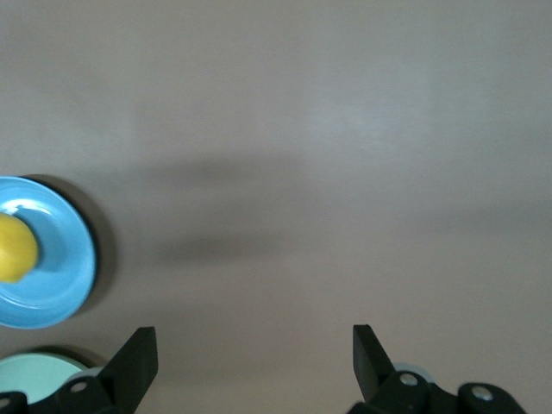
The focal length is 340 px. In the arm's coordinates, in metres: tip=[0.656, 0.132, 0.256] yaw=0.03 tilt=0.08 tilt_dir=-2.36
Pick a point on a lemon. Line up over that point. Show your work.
Lemon: at (18, 241)
Going straight down, the gripper lands at: (279, 220)
Error right in the image ≈ -0.312 m
Error up in the image ≈ -0.017 m
Image right, in the arm's axes = (cos(yaw), sin(yaw)) = (cos(0.03), sin(0.03)) = (1.000, 0.030)
Image up, in the arm's axes = (-sin(yaw), cos(yaw)) = (-0.030, 1.000)
Move = error right × image right + error up × image up = -0.312 × (1.000, 0.030) + (-0.017) × (-0.030, 1.000) = (-0.311, -0.026) m
Goal = tip + move = (0.656, 0.132) + (-0.311, -0.026) = (0.345, 0.106) m
Distance to move = √((-0.311)² + (-0.026)²) = 0.312 m
Already lined up (within 0.02 m)? 0.312 ≥ 0.02, so no
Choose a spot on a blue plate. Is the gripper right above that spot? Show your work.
Blue plate: at (54, 289)
Going straight down, the gripper lands at: (279, 220)
Error right in the image ≈ -0.298 m
Error up in the image ≈ -0.089 m
Image right, in the arm's axes = (cos(yaw), sin(yaw)) = (cos(0.03), sin(0.03)) = (1.000, 0.030)
Image up, in the arm's axes = (-sin(yaw), cos(yaw)) = (-0.030, 1.000)
Move = error right × image right + error up × image up = -0.298 × (1.000, 0.030) + (-0.089) × (-0.030, 1.000) = (-0.295, -0.098) m
Goal = tip + move = (0.656, 0.132) + (-0.295, -0.098) = (0.361, 0.034) m
Distance to move = √((-0.295)² + (-0.098)²) = 0.311 m
Lined up (within 0.02 m)? 0.311 ≥ 0.02, so no
